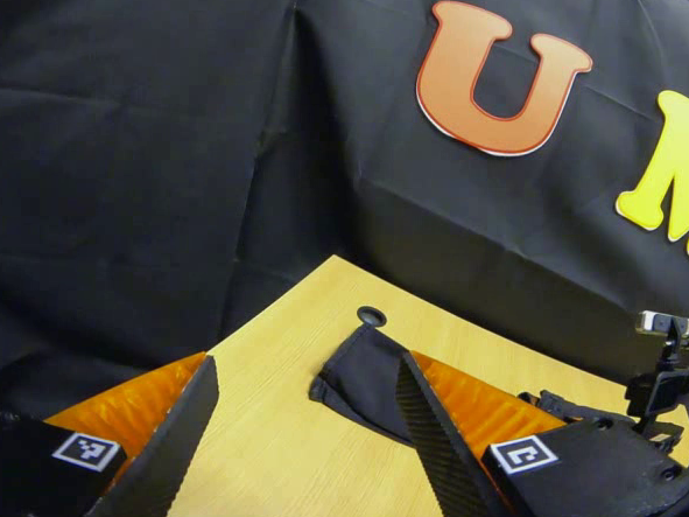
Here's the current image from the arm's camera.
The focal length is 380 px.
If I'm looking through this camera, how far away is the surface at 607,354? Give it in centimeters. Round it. Approximately 63 centimeters.
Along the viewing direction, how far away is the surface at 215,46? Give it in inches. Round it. The surface at 215,46 sits about 21 inches away.
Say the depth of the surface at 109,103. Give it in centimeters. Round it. I'd estimate 46 centimeters.
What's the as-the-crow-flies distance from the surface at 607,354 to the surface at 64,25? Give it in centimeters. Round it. About 120 centimeters apart.
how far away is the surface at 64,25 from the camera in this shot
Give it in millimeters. The depth is 326 millimeters.
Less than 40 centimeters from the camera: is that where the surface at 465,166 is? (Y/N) N.
